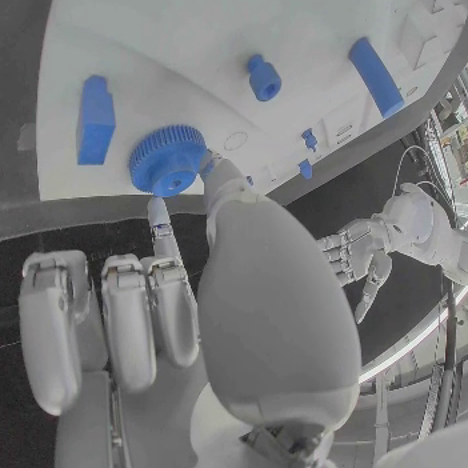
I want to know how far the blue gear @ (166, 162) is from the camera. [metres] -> Roughly 0.114m from the viewpoint.
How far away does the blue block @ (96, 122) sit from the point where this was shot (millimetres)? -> Maybe 55mm.
